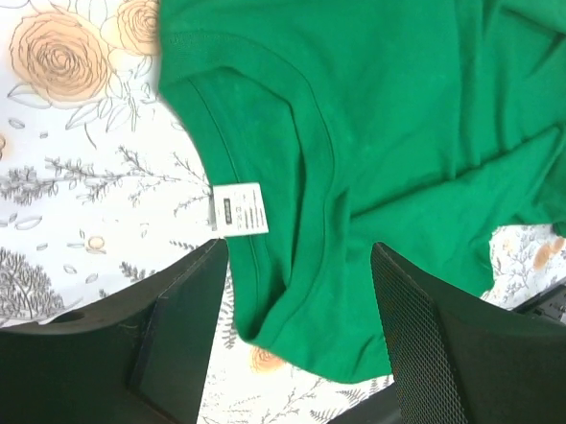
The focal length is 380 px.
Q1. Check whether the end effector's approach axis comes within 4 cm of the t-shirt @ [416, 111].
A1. No.

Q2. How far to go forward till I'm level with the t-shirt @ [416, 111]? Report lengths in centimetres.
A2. 13.2

